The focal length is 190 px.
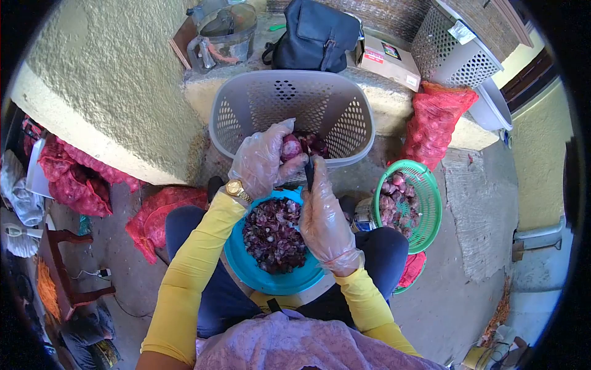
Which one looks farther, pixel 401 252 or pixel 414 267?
pixel 414 267

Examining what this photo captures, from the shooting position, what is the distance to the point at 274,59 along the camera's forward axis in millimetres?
534

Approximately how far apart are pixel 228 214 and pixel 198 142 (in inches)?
24.90

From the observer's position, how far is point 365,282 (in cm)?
26.0

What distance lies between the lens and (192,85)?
22.01 inches

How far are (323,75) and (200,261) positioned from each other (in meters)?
0.59

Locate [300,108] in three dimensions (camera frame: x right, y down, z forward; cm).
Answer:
(4.7, -31.2, 72.8)

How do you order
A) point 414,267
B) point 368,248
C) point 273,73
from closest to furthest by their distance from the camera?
point 368,248
point 273,73
point 414,267

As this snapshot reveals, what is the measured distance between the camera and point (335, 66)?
1.769 feet

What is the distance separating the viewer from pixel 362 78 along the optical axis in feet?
1.96

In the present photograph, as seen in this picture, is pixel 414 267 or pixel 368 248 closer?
pixel 368 248

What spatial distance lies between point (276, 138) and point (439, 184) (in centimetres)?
117.2

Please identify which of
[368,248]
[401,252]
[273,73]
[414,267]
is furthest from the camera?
[414,267]

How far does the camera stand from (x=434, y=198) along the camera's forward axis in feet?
1.88

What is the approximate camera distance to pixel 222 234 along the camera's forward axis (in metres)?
0.30

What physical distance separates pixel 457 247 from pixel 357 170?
925 millimetres

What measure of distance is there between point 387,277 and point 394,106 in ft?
2.25

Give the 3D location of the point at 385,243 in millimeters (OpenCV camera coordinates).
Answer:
(218, 128, 372)

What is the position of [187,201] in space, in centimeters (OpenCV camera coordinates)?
(-41.5, 6.6, 70.7)

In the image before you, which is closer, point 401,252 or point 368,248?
point 401,252

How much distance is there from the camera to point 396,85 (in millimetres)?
614

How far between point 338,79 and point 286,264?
698 millimetres

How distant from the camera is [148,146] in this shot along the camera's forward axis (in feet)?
1.41
